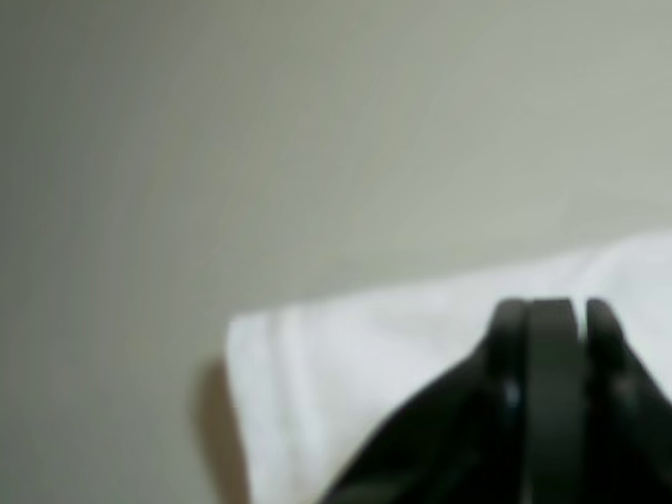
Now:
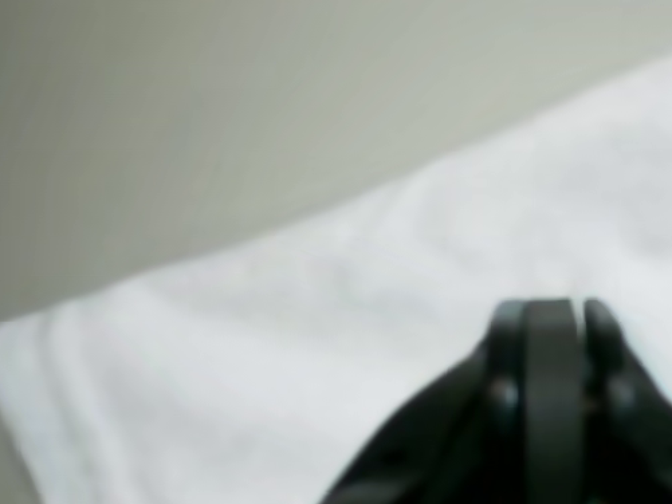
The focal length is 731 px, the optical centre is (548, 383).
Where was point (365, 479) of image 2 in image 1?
on the gripper
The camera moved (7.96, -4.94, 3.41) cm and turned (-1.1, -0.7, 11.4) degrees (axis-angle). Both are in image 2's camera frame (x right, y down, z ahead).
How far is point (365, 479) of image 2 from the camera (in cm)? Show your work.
In image 1: it moves with the camera, so can't triangulate
Estimated depth ≈ 8.4 cm
